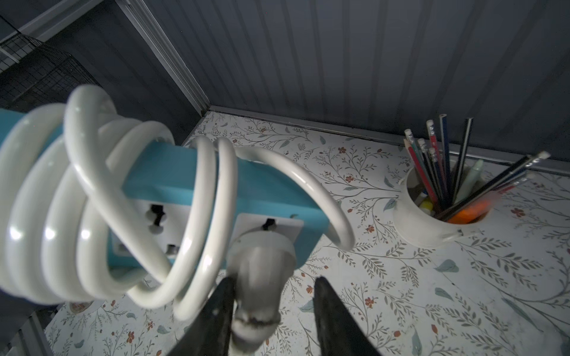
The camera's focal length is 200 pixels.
**Question:** Find out if point <98, 106> is farther than 3.4 centimetres from the camera
Reply YES or NO.
**Answer:** YES.

**Question:** Find out if point <355, 16> is farther than 47 centimetres from the camera
Reply YES or NO.
**Answer:** NO.

**Question:** Find out if point <93, 39> is farther than 90 centimetres from the camera
Reply YES or NO.
**Answer:** NO.

**Question:** Find out if point <43, 19> is farther than 100 centimetres from the camera
Reply YES or NO.
**Answer:** NO.

**Question:** Find out if point <286, 45> is farther than 80 centimetres from the camera
Reply YES or NO.
**Answer:** NO.

**Question:** Find out if point <294, 223> is farther than 16 centimetres from the camera
Reply YES or NO.
**Answer:** NO.

